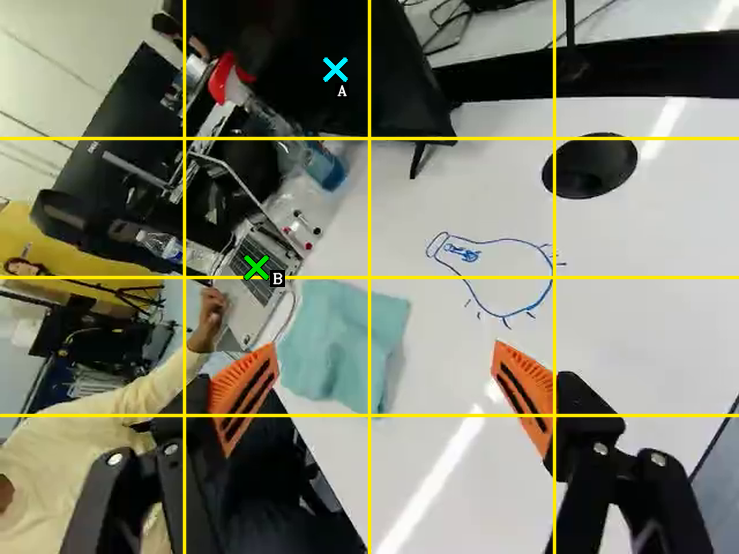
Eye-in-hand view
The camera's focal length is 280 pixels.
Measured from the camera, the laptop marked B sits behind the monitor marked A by 0.290 m.
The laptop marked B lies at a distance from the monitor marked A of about 0.451 m.
